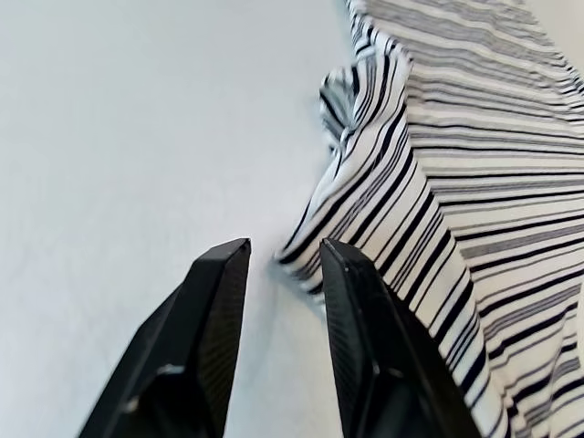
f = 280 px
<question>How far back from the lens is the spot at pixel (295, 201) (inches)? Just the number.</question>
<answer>5.7</answer>
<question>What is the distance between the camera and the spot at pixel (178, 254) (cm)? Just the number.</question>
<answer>12.0</answer>
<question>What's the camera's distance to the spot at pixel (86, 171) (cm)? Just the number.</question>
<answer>11.8</answer>
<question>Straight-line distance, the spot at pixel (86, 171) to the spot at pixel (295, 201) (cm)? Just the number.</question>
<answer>9.4</answer>
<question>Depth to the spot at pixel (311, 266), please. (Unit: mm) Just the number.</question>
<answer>130</answer>
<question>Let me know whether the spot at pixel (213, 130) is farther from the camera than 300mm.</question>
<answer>No.</answer>
